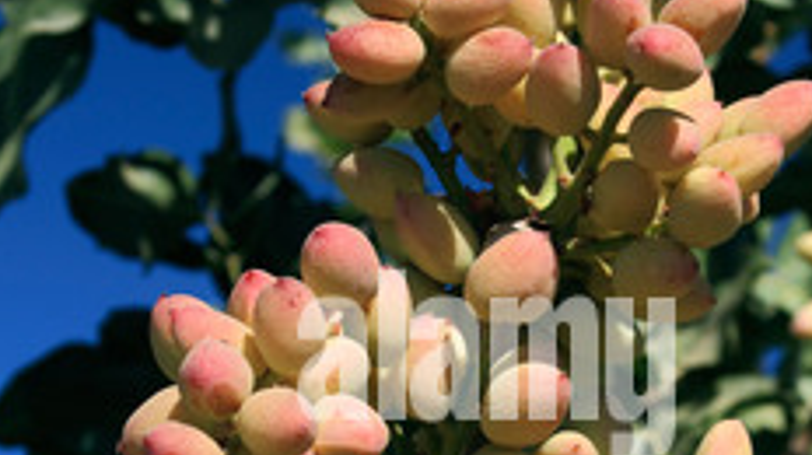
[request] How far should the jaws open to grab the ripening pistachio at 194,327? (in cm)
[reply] 1.7
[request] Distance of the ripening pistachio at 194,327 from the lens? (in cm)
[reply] 52.1
